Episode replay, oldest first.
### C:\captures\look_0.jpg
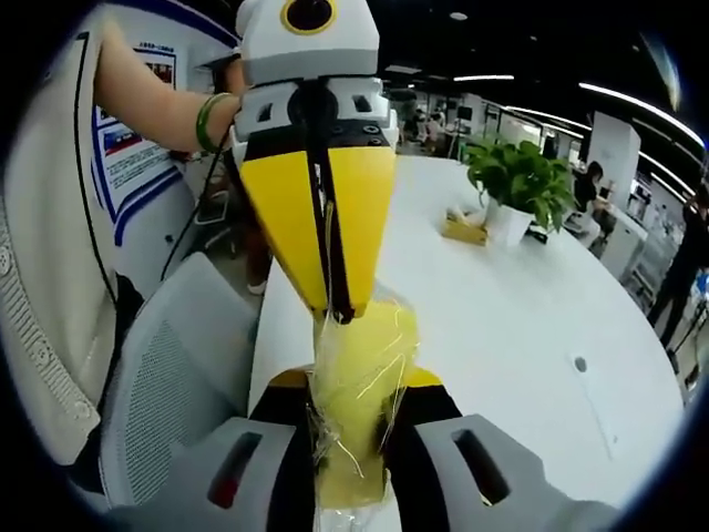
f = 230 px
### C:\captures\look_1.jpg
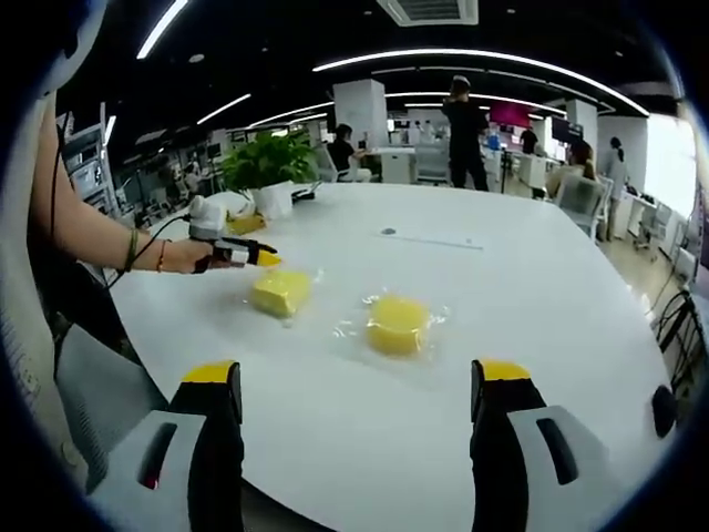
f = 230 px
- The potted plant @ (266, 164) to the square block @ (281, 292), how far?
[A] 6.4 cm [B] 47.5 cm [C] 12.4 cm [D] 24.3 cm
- B
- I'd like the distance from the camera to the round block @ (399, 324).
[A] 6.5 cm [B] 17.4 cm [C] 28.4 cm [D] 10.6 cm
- C
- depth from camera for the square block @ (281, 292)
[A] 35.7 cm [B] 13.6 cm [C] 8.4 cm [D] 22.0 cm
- A
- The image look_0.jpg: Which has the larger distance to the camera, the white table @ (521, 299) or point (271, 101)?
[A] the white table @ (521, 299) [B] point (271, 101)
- A
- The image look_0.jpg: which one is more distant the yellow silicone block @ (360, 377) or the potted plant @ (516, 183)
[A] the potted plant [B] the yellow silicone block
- A
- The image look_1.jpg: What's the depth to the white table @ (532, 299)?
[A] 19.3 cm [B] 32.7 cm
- B
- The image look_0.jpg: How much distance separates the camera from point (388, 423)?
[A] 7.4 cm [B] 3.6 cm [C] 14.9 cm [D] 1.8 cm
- A
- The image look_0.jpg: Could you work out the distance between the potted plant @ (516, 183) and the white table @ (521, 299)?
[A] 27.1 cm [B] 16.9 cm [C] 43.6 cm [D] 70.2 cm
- A
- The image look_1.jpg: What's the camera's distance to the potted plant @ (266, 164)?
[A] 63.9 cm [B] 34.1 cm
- A
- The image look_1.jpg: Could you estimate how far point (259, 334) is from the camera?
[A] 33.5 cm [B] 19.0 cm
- A
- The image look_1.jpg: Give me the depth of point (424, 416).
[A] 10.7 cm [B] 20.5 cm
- B
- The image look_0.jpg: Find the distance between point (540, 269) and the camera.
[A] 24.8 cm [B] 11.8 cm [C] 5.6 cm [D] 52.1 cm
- D
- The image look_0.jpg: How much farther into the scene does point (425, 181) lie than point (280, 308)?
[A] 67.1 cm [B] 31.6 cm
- A
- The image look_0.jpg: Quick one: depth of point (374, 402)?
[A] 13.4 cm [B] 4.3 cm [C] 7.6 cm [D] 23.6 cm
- C
